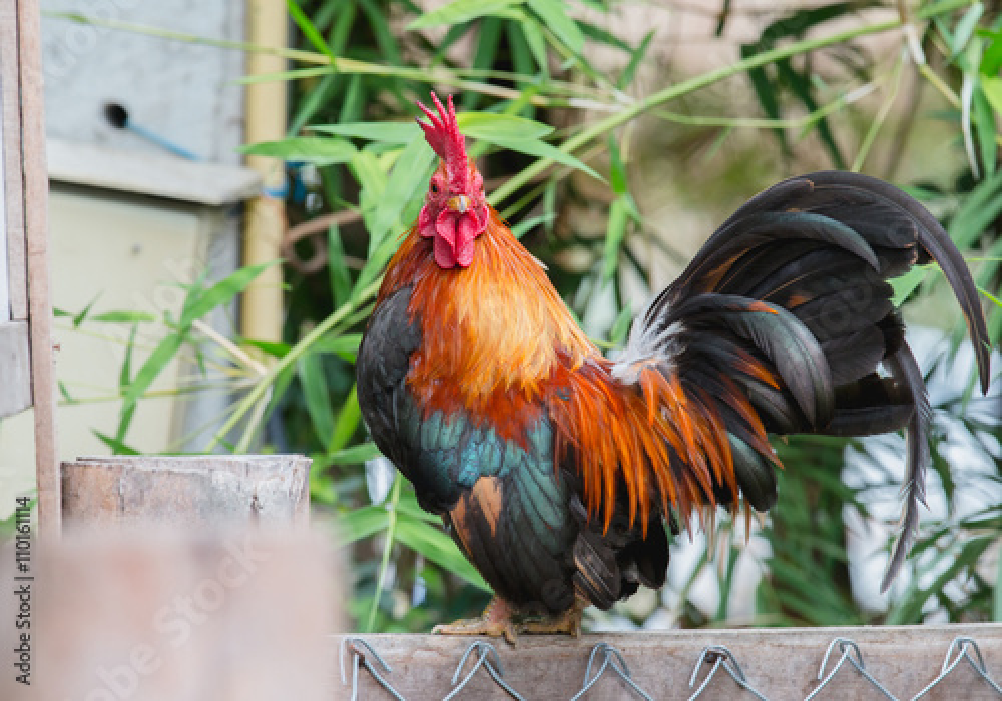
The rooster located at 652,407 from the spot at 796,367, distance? ~11.8 cm
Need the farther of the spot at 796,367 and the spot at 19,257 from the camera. The spot at 796,367
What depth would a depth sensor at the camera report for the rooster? ~112.9 cm
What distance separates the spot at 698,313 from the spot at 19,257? ~50.6 cm
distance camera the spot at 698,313 ~112.0 cm
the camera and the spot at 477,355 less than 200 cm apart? Yep
